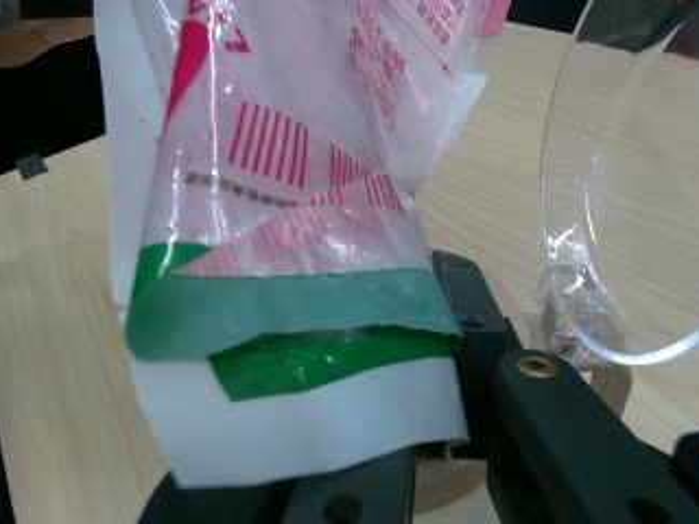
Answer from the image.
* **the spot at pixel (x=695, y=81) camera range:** 99 mm
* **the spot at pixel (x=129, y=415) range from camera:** 238 mm
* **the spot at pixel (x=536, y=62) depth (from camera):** 470 mm
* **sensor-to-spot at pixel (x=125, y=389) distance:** 251 mm
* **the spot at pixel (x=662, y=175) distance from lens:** 109 mm
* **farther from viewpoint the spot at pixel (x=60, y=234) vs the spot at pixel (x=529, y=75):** The spot at pixel (x=529, y=75)
